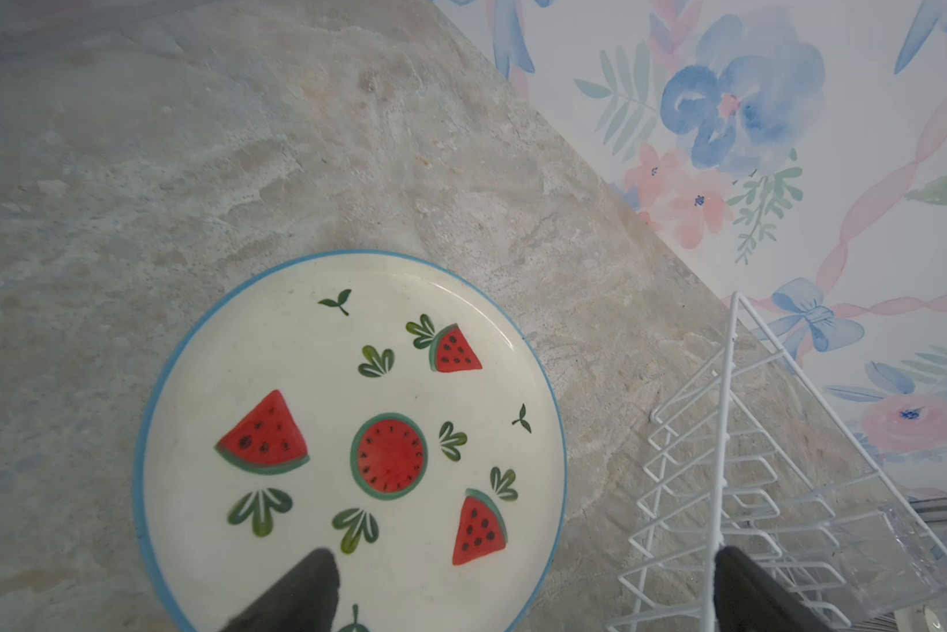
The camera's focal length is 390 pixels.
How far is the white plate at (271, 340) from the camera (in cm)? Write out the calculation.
True size ≈ 20.5 cm
Opposite edges: (148, 407), (560, 524)
Apparent size = √((560 - 148)² + (524 - 407)²) = 428 px
Distance = focal length × true size / apparent size = 390 × 20.5 / 428 = 18.7 cm
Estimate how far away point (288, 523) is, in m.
0.170
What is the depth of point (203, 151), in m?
0.215
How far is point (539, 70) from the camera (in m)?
0.439
